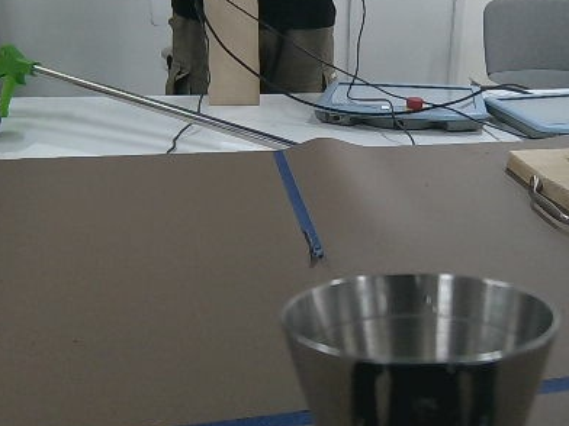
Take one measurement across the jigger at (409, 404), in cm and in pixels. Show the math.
Real size ≈ 6.0 cm
Edge pixels: (308, 404), (531, 404)
Size in the image = 531 - 308 = 223 px
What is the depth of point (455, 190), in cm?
59.6
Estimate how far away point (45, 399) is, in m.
0.318
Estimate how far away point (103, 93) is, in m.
1.048
